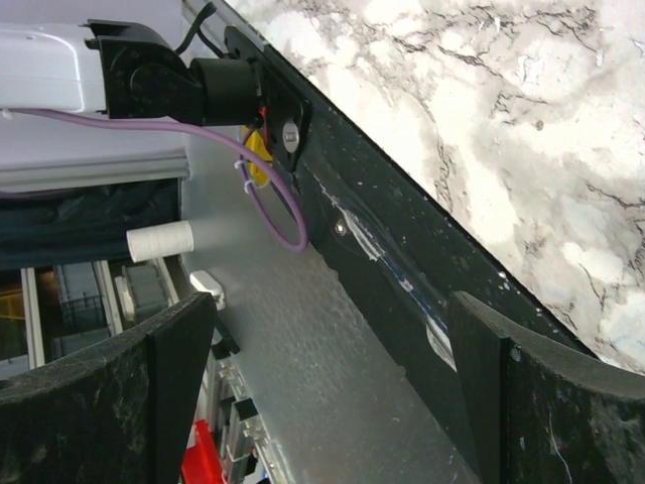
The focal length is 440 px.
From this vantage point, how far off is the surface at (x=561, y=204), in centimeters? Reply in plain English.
19.0 cm or so.
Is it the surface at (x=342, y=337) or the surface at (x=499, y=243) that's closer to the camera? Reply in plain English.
Going with the surface at (x=499, y=243).
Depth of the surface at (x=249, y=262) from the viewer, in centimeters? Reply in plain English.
58.1 cm, roughly.
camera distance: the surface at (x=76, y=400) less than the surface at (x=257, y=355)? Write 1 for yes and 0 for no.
1
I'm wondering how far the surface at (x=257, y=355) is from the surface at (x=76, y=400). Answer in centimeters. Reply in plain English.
Around 56.9 cm.
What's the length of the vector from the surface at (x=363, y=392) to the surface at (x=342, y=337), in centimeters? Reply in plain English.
Somewhere around 5.1 cm.
